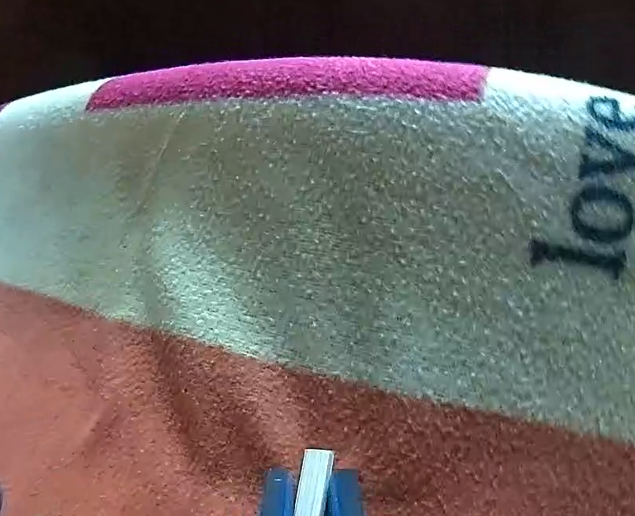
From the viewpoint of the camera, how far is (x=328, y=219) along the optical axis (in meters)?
0.14

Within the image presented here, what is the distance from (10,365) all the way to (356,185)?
0.519 ft

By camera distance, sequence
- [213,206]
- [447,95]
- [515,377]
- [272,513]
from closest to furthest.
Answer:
1. [272,513]
2. [515,377]
3. [447,95]
4. [213,206]

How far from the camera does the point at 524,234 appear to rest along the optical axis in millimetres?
118

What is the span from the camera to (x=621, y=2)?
0.56 metres

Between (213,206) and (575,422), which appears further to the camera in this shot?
(213,206)

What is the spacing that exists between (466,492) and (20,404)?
16.5cm

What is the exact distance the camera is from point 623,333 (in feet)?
0.34

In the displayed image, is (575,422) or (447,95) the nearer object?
(575,422)

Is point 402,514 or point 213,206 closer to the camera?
point 402,514

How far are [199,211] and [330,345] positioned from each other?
6.6cm

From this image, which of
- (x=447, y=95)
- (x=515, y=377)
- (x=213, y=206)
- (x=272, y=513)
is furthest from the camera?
(x=213, y=206)

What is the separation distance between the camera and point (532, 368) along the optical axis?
0.11 metres

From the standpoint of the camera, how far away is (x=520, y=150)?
12.2 cm

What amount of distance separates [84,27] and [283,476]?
112.0 centimetres

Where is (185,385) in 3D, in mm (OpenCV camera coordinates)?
(-41, 38, 142)

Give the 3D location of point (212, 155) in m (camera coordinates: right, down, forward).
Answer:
(-0.035, -0.036, 0.162)

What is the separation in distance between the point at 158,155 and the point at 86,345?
0.250 feet

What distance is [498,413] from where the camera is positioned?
11.1 cm

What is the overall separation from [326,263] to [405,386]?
0.04 m

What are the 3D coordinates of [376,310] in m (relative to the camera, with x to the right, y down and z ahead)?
(0.016, 0.014, 0.131)

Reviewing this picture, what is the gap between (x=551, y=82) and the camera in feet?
0.41

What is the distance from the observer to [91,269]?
0.18m
